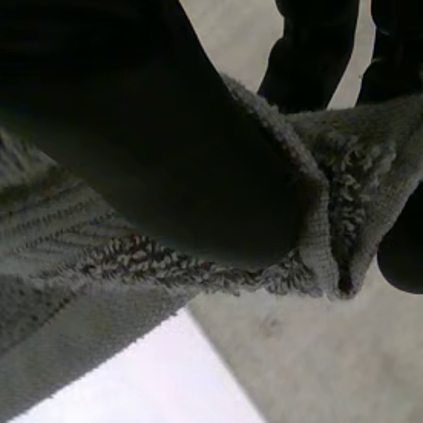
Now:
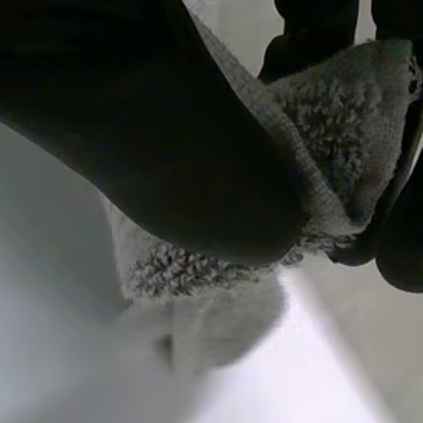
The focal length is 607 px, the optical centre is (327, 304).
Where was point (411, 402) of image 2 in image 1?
out of view
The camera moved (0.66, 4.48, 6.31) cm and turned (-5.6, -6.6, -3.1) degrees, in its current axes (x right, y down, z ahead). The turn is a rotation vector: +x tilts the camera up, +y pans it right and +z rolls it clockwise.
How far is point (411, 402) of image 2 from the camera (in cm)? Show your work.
Match in image 1: out of view, so can't triangulate
Depth by eye: about 62.9 cm
